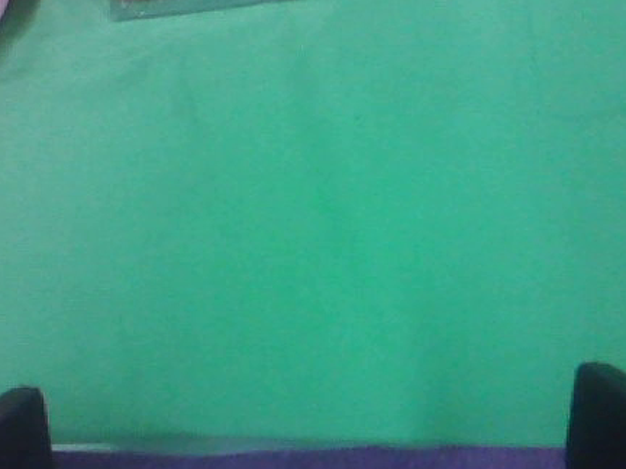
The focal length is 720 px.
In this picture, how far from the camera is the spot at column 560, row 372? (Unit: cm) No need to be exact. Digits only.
33
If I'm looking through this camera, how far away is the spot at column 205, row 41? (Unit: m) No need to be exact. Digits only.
0.39
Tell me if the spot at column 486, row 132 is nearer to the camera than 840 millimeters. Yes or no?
Yes.
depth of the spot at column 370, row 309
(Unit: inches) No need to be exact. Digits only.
14
